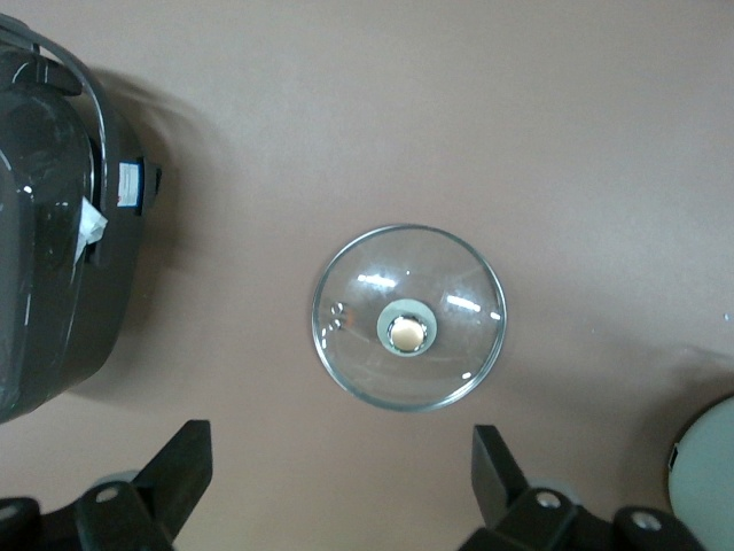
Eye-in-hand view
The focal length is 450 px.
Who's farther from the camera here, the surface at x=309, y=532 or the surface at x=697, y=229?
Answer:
The surface at x=309, y=532.
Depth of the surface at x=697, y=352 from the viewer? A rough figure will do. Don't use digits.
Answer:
Fifty-five centimetres.
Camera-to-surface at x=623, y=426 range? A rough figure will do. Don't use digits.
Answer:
Fifty-seven centimetres.
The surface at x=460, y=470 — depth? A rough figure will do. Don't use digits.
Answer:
Fifty-nine centimetres.
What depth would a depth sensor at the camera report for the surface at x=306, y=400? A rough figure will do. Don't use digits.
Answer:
Fifty-nine centimetres.
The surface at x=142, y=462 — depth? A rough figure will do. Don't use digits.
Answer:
Sixty-one centimetres.
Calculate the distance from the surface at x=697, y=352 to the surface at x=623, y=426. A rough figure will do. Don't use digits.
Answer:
Thirteen centimetres.
